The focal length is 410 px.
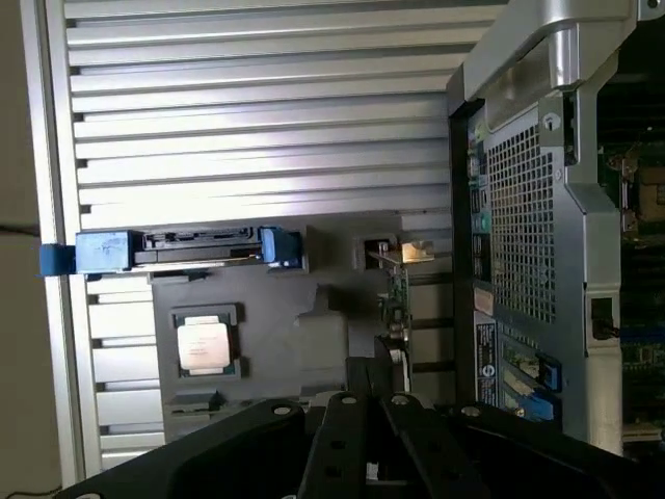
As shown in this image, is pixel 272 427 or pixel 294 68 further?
pixel 294 68

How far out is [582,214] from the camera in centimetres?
18.5

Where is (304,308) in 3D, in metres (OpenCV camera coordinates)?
(-0.023, 0.046, 0.347)

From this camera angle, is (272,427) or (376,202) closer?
(272,427)

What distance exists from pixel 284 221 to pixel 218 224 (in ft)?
0.187

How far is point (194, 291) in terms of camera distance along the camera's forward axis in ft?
1.138

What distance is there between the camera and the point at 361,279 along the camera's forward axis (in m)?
0.345

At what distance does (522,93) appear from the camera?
0.237m

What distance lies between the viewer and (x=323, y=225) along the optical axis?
349mm

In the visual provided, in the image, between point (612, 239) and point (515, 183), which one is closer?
point (612, 239)

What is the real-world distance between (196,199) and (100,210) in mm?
85

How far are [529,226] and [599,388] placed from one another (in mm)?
93

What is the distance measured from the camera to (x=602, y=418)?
18.7 cm

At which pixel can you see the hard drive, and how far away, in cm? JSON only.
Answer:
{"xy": [171, 247], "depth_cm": 20.0}

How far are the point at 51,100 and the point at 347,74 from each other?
0.852ft

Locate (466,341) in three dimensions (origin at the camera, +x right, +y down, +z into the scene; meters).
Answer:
(0.111, 0.072, 0.338)

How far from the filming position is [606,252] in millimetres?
185

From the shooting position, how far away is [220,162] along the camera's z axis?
0.352m

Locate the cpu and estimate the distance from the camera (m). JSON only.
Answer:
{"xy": [205, 344], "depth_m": 0.335}
